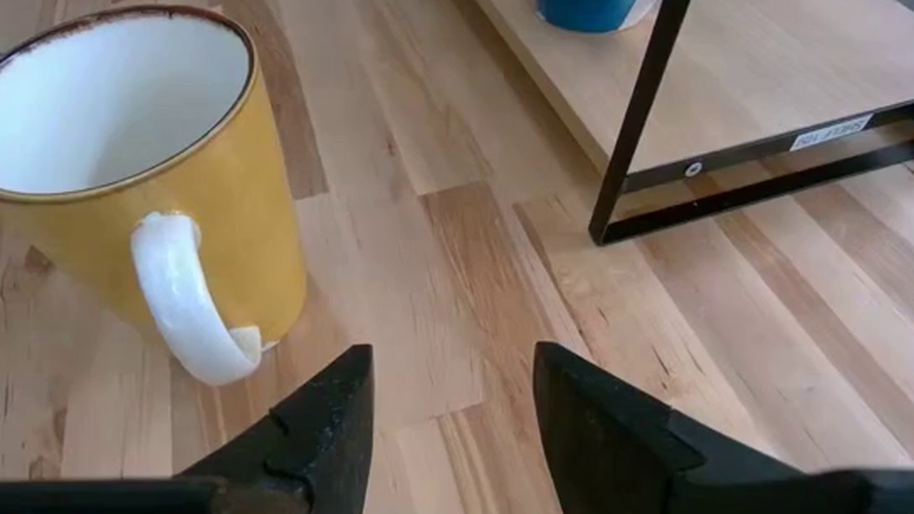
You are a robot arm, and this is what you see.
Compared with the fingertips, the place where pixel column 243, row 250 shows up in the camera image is higher.
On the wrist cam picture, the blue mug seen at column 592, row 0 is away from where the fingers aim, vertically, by 88 mm up.
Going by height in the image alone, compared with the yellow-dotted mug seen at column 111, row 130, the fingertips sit lower.
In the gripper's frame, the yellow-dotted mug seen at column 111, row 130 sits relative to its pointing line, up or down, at 34 mm up.
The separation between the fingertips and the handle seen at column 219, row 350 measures 73 mm.
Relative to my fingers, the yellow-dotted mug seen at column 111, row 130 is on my left.
